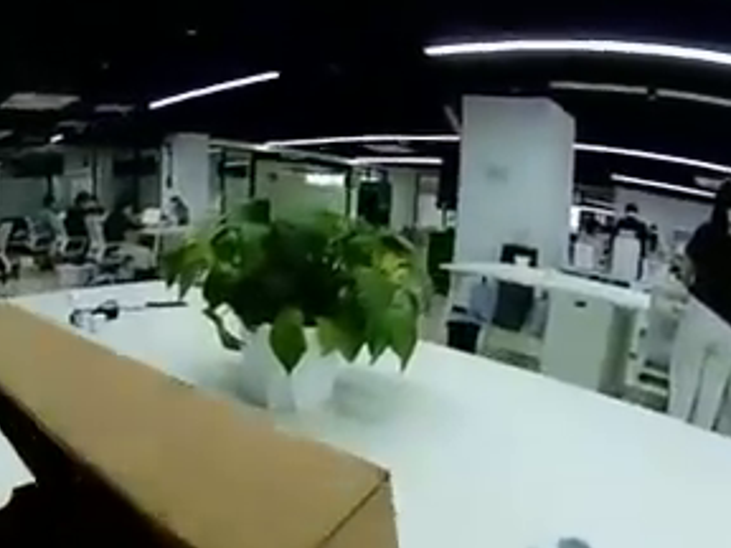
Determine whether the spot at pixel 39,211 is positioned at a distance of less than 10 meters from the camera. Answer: Yes
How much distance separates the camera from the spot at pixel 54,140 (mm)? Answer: ~5555 millimeters
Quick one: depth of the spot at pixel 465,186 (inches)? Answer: ~228.4 inches
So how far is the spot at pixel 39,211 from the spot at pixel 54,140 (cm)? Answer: ~91.0 centimeters
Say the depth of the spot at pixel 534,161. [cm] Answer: ~554.5 centimeters
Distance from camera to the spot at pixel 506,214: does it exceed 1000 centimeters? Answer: No
